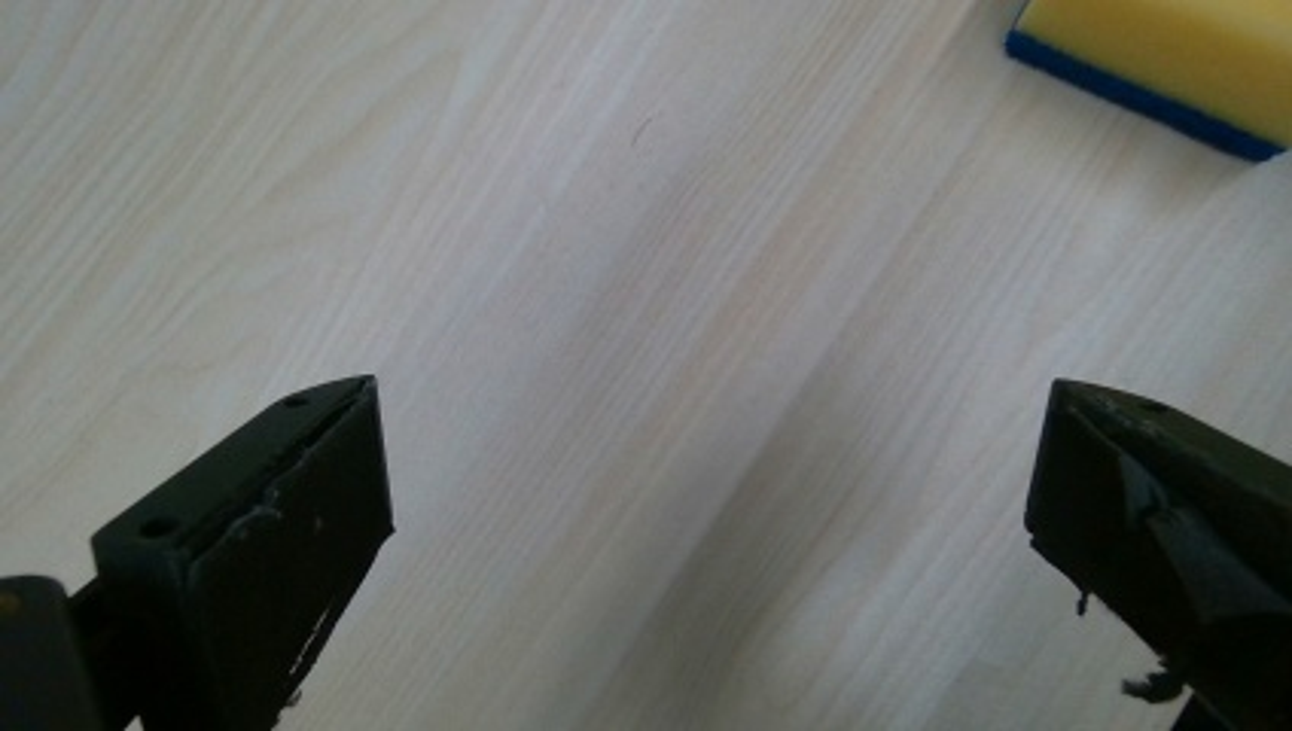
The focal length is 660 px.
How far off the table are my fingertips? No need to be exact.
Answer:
Roughly 52 mm
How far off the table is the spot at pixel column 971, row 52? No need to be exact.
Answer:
Roughly 0 mm
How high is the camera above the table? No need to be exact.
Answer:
Roughly 165 mm
